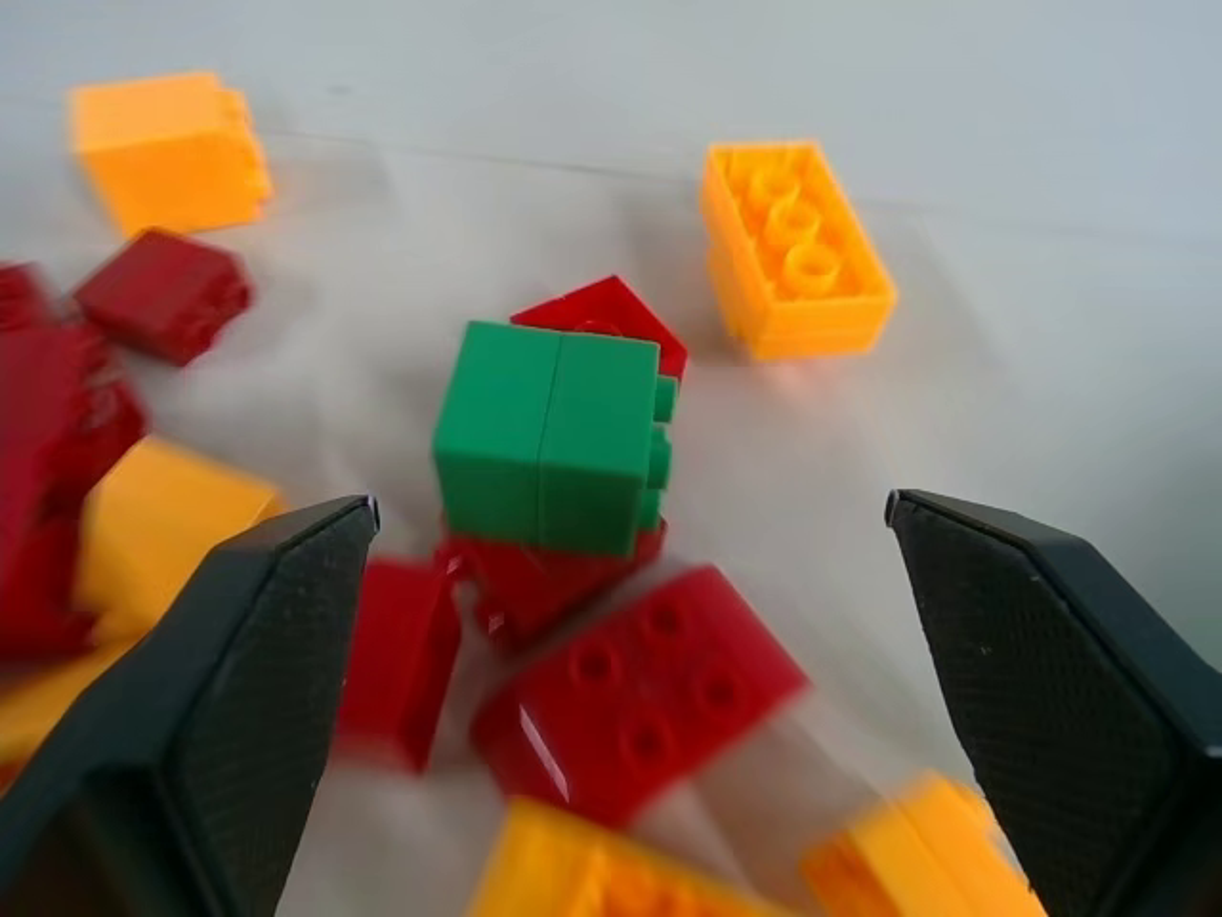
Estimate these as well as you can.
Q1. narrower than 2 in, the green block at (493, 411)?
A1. Yes.

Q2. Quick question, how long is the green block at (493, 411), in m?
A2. It comes to about 0.040 m.

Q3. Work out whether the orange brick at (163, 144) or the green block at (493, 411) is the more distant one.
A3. The orange brick, I'd say.

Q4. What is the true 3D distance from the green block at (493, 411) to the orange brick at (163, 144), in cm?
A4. My estimate is 12.6 cm.

